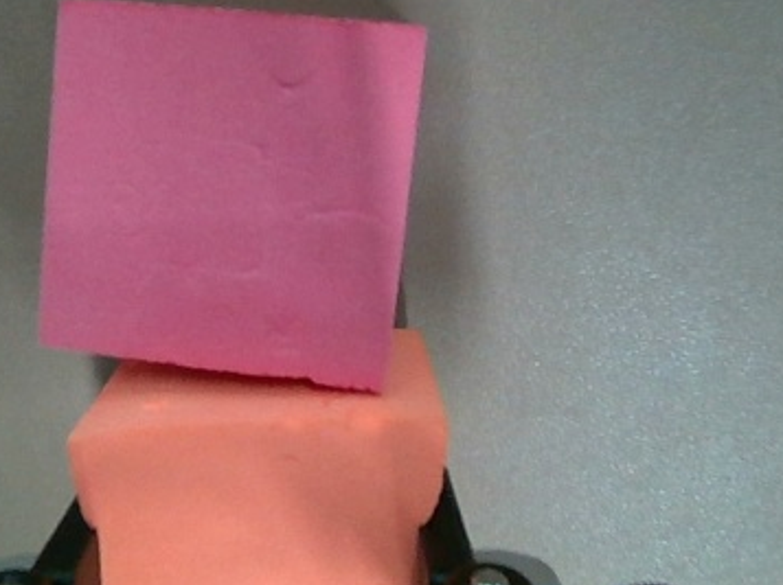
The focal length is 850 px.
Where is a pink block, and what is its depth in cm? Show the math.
Position in the image: (229, 156)
Opposite edges: (212, 369), (243, 11)
Size in the image = √((243 − 212)² + (369 − 11)²) = 359 px
Physical size ≈ 5.8 cm
Depth = focal length × physical size / size in the image = 850 × 5.8 / 359 = 13.7 cm
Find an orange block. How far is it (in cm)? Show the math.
Position in the image: (255, 507)
Opposite edges: (98, 543), (424, 521)
Size in the image = √((424 − 98)² + (543 − 521)²) = 327 px
Physical size ≈ 5.2 cm
Depth = focal length × physical size / size in the image = 850 × 5.2 / 327 = 13.5 cm
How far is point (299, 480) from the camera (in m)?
0.135
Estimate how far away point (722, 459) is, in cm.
19.1
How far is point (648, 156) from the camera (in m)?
0.186
